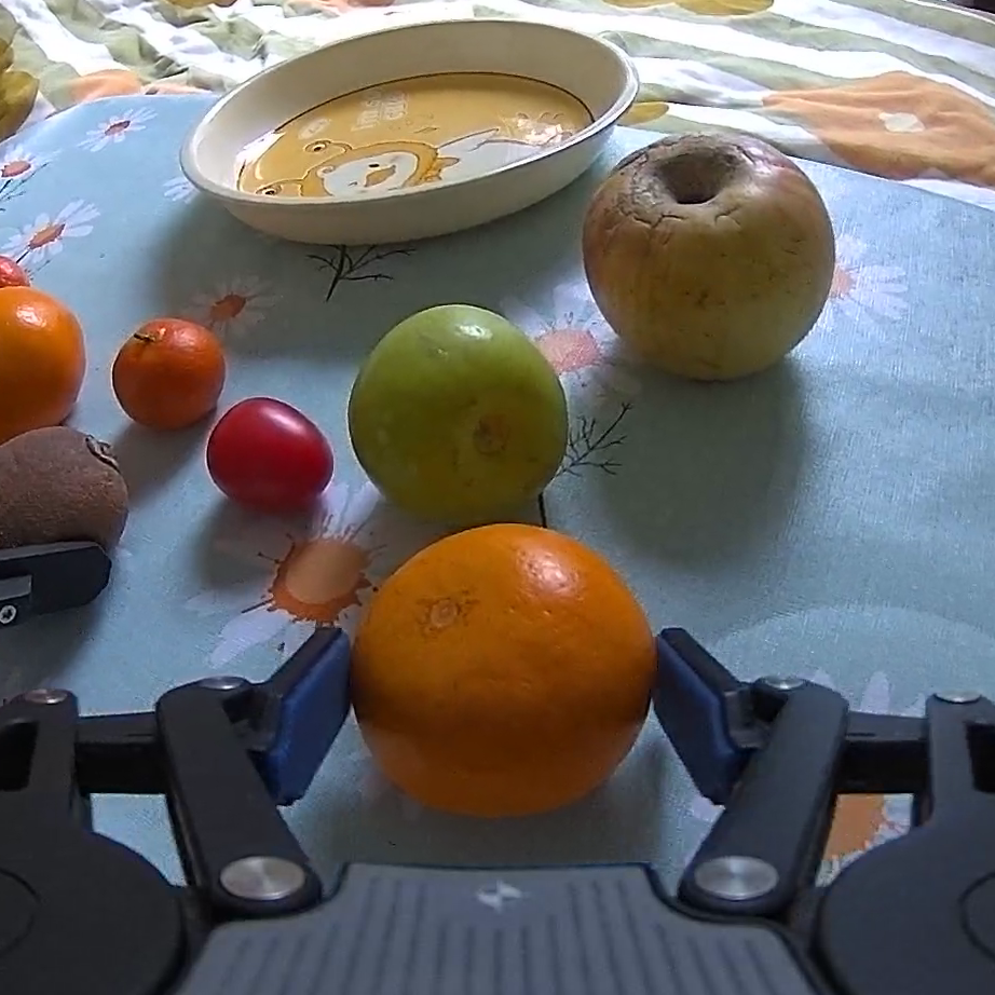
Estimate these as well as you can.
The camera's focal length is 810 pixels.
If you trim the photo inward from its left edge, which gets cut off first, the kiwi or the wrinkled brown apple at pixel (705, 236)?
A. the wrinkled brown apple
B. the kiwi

B

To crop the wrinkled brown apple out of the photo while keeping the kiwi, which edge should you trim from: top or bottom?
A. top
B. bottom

A

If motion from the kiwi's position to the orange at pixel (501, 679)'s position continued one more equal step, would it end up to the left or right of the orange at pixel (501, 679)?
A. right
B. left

A

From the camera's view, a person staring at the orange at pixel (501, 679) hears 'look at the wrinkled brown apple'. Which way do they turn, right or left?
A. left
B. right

B

